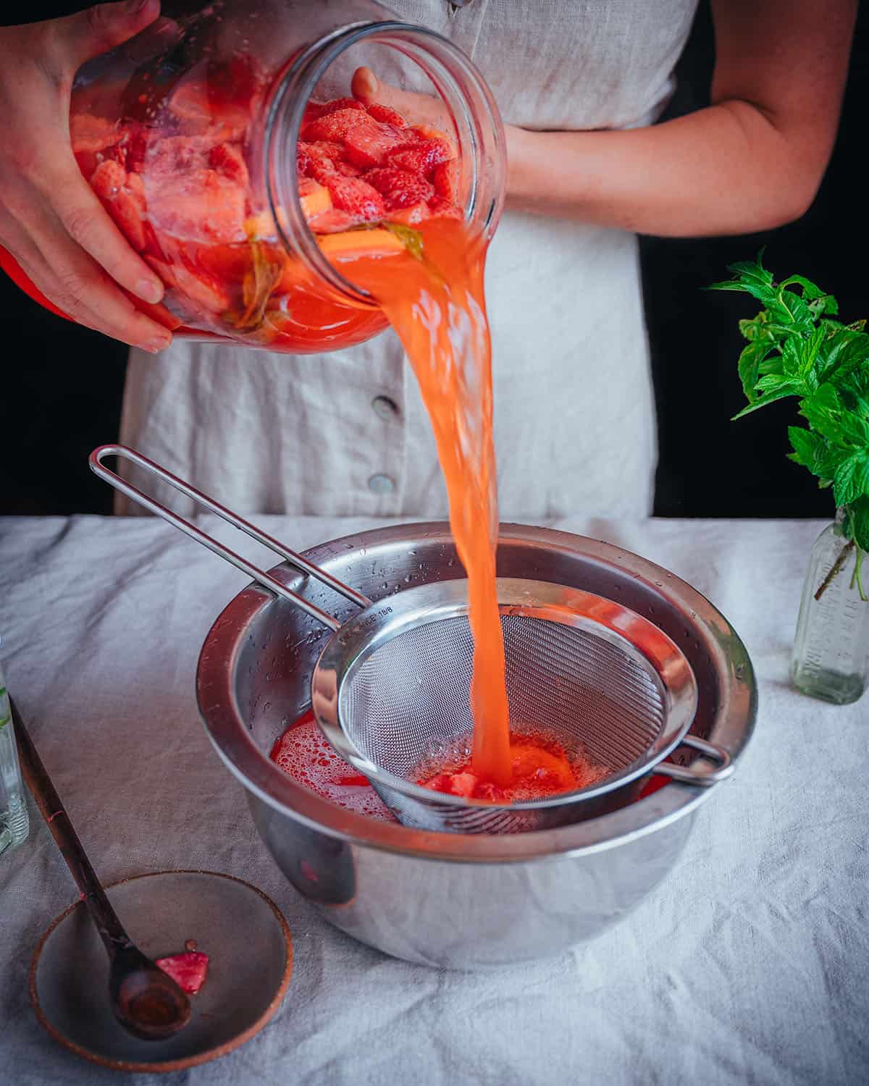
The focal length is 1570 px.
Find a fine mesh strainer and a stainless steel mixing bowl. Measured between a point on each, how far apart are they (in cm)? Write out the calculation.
Fine mesh strainer: pixel (429, 684), depth ≈ 84.8 cm
Stainless steel mixing bowl: pixel (445, 866), depth ≈ 61.6 cm
Gap in the image plane ≈ 5.1 cm
Depth gap = 84.8 − 61.6 = 23.2 cm
Total distance = √(gap in the image plane² + depth gap²) = √(5.1² + 23.2²) = 23.8 cm
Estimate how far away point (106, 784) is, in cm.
78.9
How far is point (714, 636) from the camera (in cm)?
75.8
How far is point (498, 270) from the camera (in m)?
1.058
